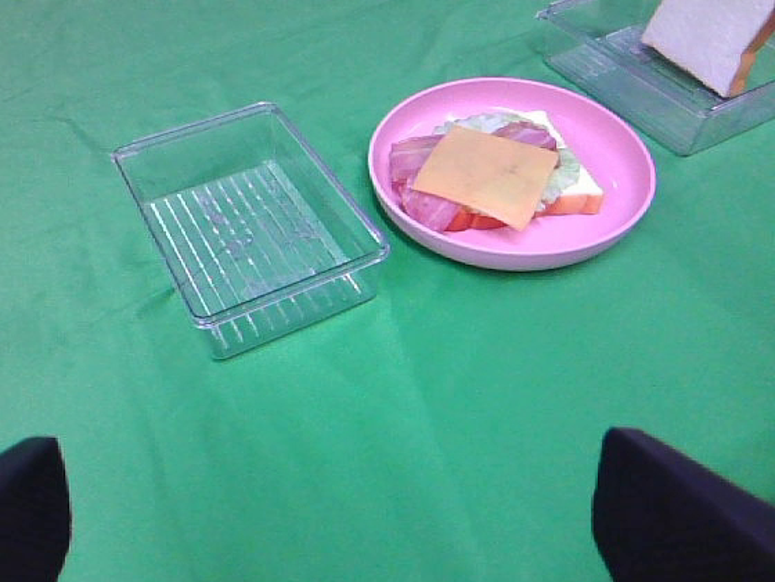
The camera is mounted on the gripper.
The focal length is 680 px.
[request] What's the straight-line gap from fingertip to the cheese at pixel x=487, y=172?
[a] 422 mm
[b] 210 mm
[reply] [a] 422 mm
